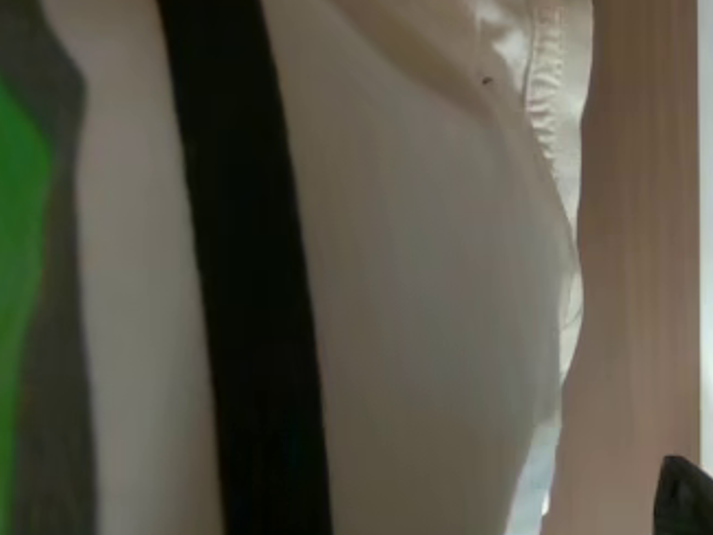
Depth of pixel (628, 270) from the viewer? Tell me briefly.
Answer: Seen from the camera, pixel (628, 270) lies at a depth of 53.0 centimetres.
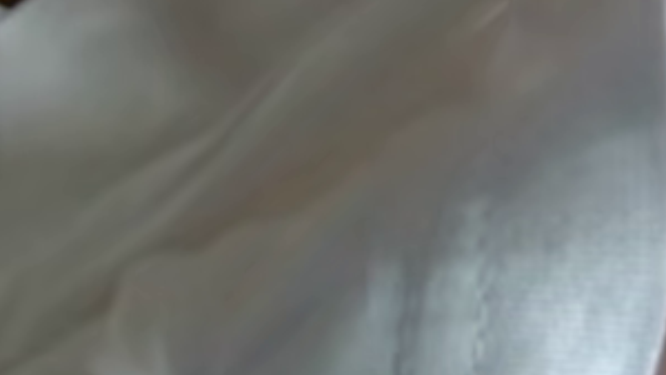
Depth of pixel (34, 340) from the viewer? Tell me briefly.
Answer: Seen from the camera, pixel (34, 340) lies at a depth of 24.5 centimetres.
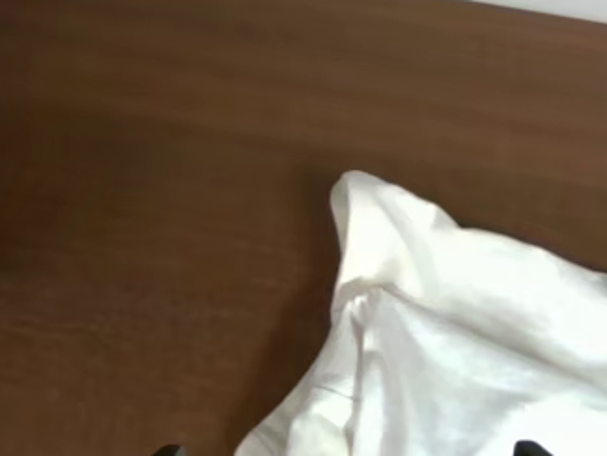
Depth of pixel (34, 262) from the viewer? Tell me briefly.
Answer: Seen from the camera, pixel (34, 262) lies at a depth of 35.0 centimetres.
